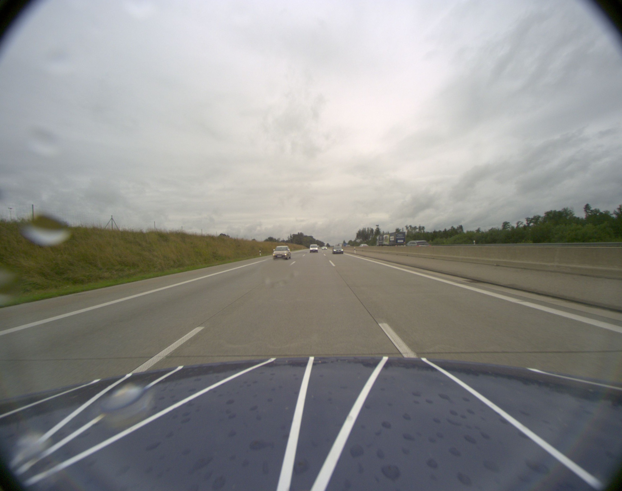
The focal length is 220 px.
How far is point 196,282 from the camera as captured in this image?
10.8 m

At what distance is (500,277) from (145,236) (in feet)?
87.7

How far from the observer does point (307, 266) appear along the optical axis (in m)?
16.8

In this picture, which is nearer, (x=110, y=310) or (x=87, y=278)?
(x=110, y=310)

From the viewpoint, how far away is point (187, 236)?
28216mm

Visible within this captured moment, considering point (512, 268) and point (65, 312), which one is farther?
point (512, 268)

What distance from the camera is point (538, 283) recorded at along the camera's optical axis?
7310 mm

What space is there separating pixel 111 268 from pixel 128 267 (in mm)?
1320

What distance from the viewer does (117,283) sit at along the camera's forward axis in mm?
10760

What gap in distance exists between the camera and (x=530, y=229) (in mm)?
53717

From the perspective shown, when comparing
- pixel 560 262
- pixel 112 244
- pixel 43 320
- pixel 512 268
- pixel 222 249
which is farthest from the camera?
pixel 222 249

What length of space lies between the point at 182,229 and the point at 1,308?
2356 cm

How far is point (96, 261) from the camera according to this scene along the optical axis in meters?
13.9

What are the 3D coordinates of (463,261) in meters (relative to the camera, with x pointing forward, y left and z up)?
(12.46, -8.60, -0.78)

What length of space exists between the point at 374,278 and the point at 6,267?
1705cm

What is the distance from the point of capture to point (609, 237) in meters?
38.5

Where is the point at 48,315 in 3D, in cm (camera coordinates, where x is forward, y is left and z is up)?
(595, 720, -184)

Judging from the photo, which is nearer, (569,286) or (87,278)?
(569,286)

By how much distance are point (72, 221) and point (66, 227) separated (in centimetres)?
138

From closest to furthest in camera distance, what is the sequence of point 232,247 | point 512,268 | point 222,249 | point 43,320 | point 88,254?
point 43,320 → point 512,268 → point 88,254 → point 222,249 → point 232,247

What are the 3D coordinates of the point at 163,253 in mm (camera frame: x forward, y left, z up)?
(20130, 13700, -516)

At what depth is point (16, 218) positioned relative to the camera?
12.7m

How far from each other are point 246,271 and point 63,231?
11964 mm
